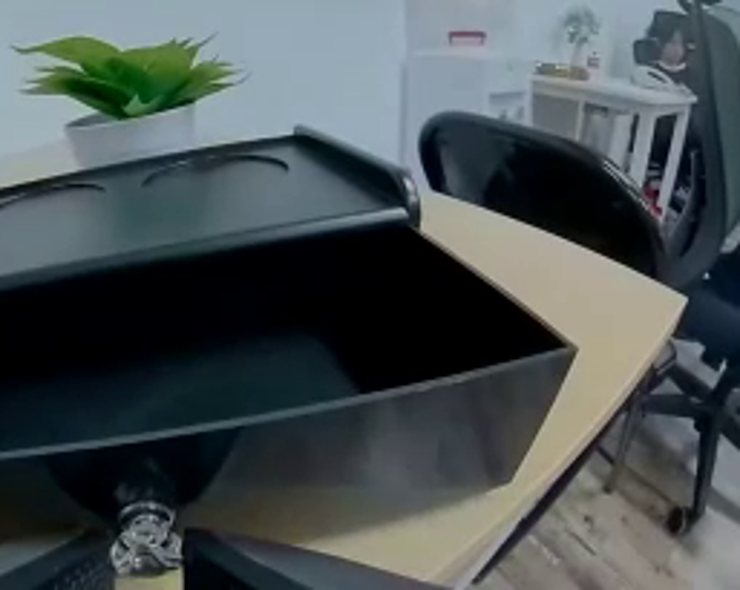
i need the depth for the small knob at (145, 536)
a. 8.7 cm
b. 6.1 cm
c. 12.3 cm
a.
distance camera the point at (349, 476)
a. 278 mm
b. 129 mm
b.
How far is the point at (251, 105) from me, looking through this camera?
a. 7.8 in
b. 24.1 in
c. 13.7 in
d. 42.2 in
d.
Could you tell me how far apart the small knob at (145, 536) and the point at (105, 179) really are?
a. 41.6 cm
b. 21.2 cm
b.
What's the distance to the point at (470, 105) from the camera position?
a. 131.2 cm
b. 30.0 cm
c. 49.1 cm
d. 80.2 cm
a.
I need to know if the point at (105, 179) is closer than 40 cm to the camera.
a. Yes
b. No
a.
